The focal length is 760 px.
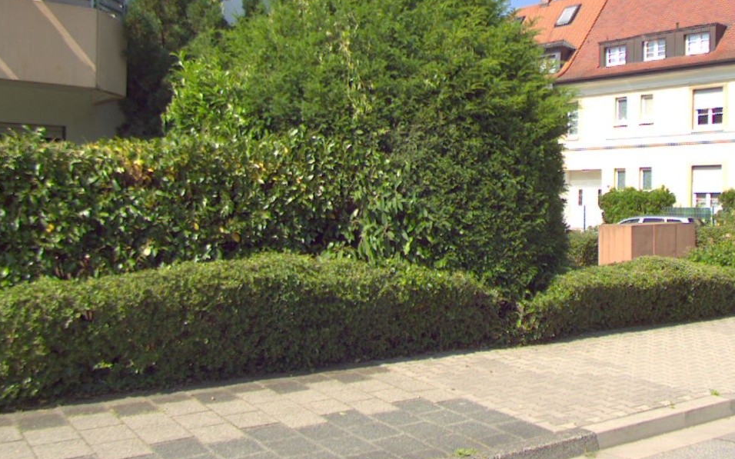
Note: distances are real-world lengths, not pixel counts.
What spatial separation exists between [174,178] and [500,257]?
10.9 feet

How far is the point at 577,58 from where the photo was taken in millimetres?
36803

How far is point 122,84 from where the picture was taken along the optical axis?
9498mm

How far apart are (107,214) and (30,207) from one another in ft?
1.93

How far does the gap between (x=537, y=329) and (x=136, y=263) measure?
4.11 m

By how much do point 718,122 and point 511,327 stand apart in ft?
88.6

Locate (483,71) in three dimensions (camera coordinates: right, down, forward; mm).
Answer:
(1216, -1598, 7983)

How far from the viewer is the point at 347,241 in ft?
26.1

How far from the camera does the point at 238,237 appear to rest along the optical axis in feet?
22.7

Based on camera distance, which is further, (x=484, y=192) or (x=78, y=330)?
(x=484, y=192)

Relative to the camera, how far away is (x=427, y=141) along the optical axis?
7439 mm

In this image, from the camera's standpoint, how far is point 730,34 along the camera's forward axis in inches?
1241

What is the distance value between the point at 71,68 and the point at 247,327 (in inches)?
167

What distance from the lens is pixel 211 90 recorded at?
792cm

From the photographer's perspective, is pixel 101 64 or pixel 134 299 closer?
pixel 134 299

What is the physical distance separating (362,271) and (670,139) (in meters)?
28.8

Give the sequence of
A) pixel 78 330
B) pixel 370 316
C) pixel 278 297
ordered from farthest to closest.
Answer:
pixel 370 316 > pixel 278 297 > pixel 78 330

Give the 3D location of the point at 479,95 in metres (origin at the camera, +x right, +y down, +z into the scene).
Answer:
(1.16, -1.34, 7.89)

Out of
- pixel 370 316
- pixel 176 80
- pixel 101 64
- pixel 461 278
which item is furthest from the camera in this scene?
pixel 101 64

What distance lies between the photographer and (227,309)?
6001mm

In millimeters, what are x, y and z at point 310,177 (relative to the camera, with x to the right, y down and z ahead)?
(-554, -483, 7345)

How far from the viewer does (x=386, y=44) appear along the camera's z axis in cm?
770

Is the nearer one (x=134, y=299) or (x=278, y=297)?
(x=134, y=299)
